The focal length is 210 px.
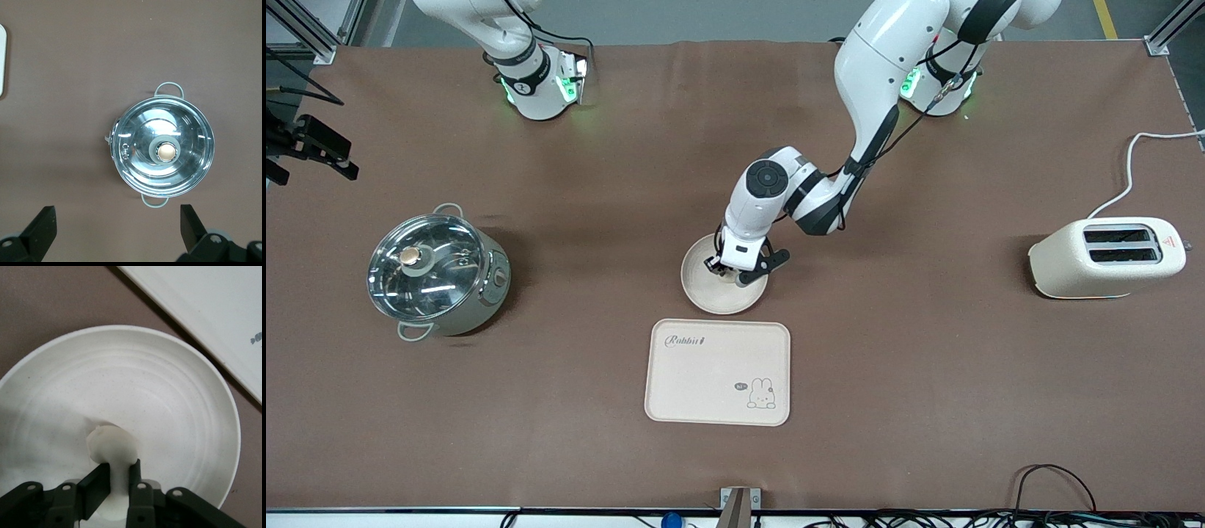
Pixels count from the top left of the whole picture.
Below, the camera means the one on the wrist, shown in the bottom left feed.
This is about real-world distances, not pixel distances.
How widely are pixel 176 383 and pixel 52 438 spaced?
102 millimetres

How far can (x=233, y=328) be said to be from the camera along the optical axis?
0.177 metres

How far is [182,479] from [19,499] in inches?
5.17

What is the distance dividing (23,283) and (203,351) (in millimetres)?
142

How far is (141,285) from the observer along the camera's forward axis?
15.1 cm

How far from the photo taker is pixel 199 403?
0.164 m

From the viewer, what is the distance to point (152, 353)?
0.148 m

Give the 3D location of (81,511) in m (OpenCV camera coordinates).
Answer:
(-0.022, 0.050, 0.091)

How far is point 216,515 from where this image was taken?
0.092 m

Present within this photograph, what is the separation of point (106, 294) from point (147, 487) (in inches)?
5.15

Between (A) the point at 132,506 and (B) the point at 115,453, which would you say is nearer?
(A) the point at 132,506

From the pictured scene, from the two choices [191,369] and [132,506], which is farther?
[191,369]

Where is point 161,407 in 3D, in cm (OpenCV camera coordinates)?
(2.5, 0.9, 17.1)

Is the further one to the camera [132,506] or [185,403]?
[185,403]

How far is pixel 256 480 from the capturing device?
218mm

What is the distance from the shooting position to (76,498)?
0.105 metres

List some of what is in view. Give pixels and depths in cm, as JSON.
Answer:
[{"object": "plate", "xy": [175, 391], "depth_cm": 16.5}, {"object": "small pale bun", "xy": [110, 443], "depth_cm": 14.8}]

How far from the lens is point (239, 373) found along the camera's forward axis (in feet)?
0.615
